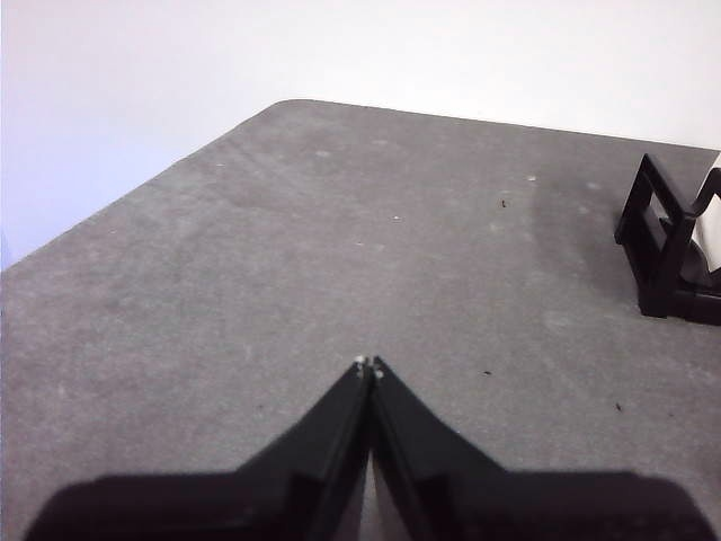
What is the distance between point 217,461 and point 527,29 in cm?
64.6

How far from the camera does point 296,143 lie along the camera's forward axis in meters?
0.63

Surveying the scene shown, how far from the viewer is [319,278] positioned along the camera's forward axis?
38.6cm

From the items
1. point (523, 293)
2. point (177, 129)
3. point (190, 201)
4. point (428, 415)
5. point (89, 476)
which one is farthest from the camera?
point (177, 129)

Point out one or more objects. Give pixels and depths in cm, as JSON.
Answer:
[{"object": "plate rack", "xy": [665, 254], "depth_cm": 35.0}]

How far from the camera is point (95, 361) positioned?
30.1cm

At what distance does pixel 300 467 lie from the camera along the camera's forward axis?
80 millimetres

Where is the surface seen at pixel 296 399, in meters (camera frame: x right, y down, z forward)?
(-0.040, 0.072, 0.286)

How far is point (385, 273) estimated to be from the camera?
0.40m

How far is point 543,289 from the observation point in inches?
15.34

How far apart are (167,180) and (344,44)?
0.35 m

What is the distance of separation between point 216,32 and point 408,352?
0.62 meters

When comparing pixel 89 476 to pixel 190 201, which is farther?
pixel 190 201

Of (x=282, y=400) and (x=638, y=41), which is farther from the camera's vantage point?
(x=638, y=41)

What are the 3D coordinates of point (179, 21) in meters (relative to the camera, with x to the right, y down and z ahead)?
(-0.270, -0.357, 0.735)

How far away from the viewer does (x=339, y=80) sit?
0.75 m

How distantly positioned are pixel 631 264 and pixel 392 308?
212mm

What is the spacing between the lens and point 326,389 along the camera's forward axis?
29.3 centimetres
